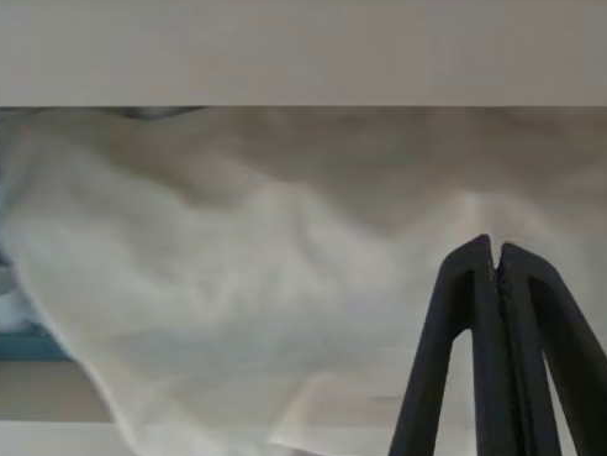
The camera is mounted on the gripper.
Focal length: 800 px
depth check: the surface at (10, 120) vs the surface at (302, 261), which is farther
Answer: surface at (10, 120)
From this vantage point, how far off is the surface at (175, 120) (centimetres)?
Answer: 89.4
Identify the one closer to the camera: the surface at (130, 235) or the surface at (95, 11).
Answer: surface at (95, 11)
